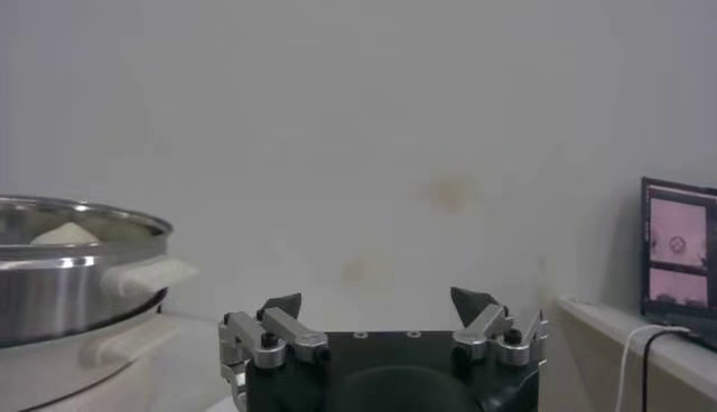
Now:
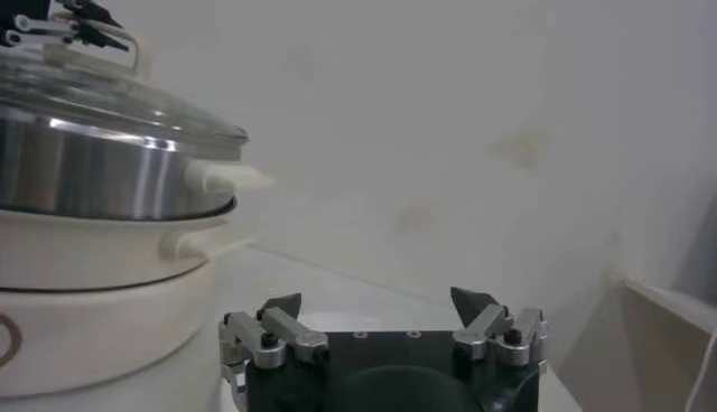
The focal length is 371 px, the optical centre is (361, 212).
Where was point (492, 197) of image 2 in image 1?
[424, 241]
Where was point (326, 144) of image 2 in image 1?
[264, 212]
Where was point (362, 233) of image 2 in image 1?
[308, 291]
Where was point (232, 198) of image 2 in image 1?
[161, 290]
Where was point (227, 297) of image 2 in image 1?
[173, 380]
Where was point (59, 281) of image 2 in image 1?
out of view
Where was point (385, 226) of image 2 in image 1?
[330, 282]
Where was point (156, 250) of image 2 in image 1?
[76, 361]
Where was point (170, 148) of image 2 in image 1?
[89, 263]
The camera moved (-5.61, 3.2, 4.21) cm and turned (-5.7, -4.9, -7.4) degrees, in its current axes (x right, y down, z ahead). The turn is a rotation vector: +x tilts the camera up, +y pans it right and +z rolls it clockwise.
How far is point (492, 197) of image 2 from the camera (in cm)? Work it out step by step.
In image 1: (424, 241)
Lens distortion: small
Without the rotation = (424, 241) rotated by (5.7, 4.9, 7.4) degrees = (455, 214)
Parallax in x = 455 - 492 = -37 px
Pixels from centre = 455 - 361 = 94 px
Depth = (focal length * move right - pixels from centre * move ahead) / parallax = (371 * (-5.61) - 94 * 4.21) / (-37) = (-2081.31 - 395.74) / (-37) = -2477.05 / (-37) = 66.9 cm
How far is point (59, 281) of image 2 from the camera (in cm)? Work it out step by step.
In image 1: out of view, so can't triangulate
Estimated depth: about 25.2 cm
